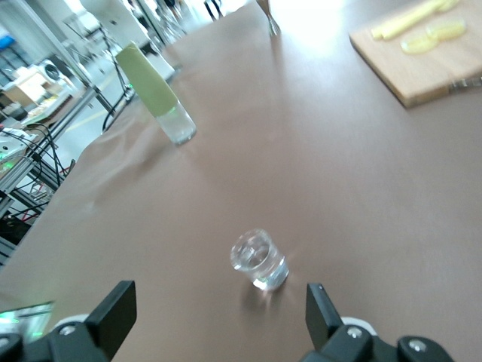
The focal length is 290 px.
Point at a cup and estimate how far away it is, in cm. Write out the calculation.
Pixel: (257, 256)
Edges: (238, 240), (285, 278)
Size in the image = sqrt((285 - 238)**2 + (278 - 240)**2) = 60 px
Physical size ~ 7.6 cm
Distance from the camera = focal length * physical size / size in the image = 290 * 7.6 / 60 = 36.7 cm
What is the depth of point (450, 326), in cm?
24.3
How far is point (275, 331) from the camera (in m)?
0.304
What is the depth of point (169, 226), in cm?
50.5
